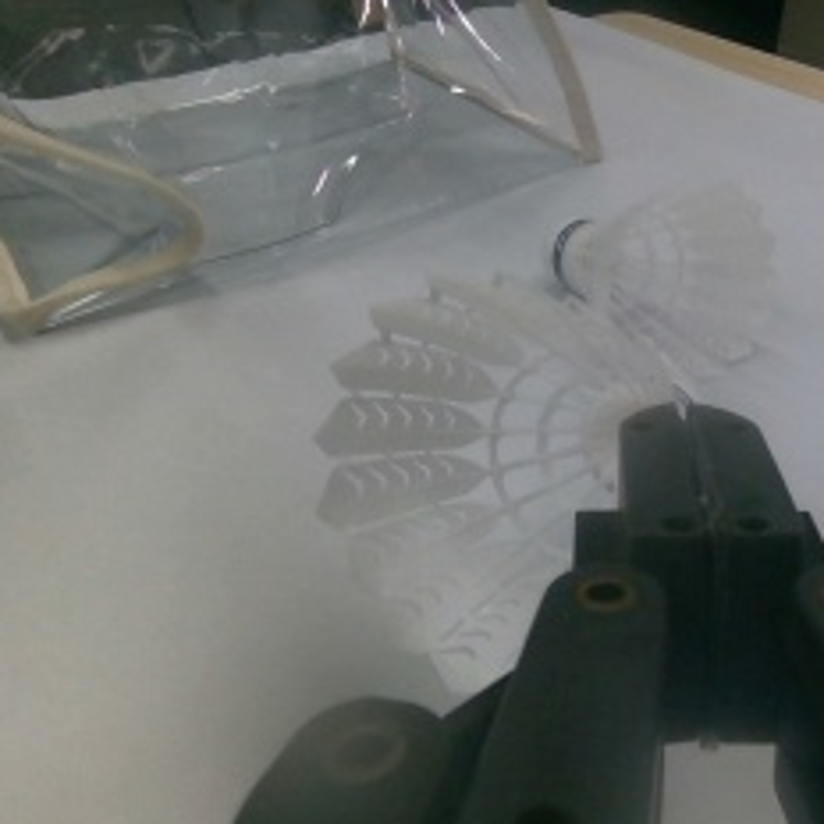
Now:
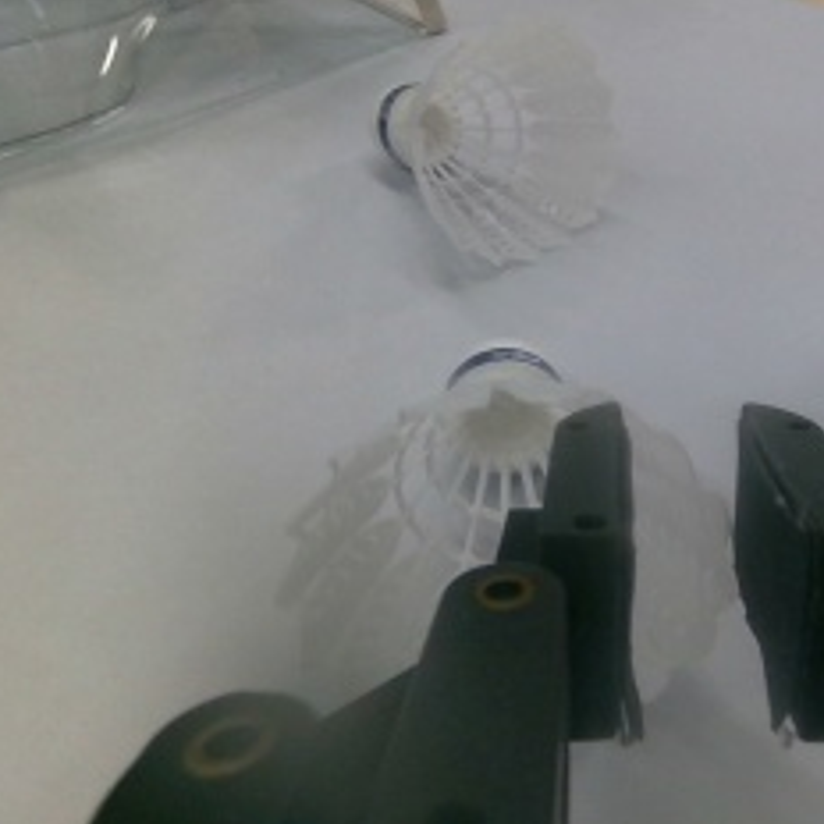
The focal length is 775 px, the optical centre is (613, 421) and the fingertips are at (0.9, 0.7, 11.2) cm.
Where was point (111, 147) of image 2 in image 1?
[313, 258]
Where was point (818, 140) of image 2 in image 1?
out of view
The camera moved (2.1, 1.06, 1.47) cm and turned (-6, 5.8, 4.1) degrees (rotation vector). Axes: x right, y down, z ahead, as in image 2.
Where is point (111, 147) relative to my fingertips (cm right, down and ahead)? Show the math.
Match in image 1: (313, 258)
Lens distortion: small
Corrected for the turn = (313, 258) rotated by (6, -5.8, -4.1) degrees = (194, 188)
Disparity in x = 194 - 111 = 83 px
Pixels from centre = 194 - 613 = -419 px
Depth = (focal length * move right - pixels from centre * move ahead) / disparity = (775 * 2.1 - (-419) * 1.47) / 83 = (1627.5 - (-615.93)) / 83 = 2243.43 / 83 = 27.0 cm
Right of the camera ≈ -17.7 cm
Down from the camera ≈ -9.7 cm
Offset = (right, down, depth) - fingertips = (-17.7, -9.7, 27.0) - (0.9, 0.7, 11.2) = (-18.6, -10.4, 15.8) cm
Would the fingertips close on that exact spot? no
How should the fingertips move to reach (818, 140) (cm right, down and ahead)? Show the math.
Match in image 1: out of view, so can't triangulate
Depth by eye ≈ 26.8 cm
Right of the camera = (x - centre x) * depth / focal length = (818 - 613) * 26.8 / 775 = 7.1 cm
Down from the camera = (y - centre y) * depth / focal length = (140 - 421) * 26.8 / 775 = -9.7 cm
Offset = (right, down, depth) - fingertips = (7.1, -9.7, 26.8) - (0.9, 0.7, 11.2) = (6.2, -10.4, 15.6) cm
Would the fingertips close on that exact spot? no
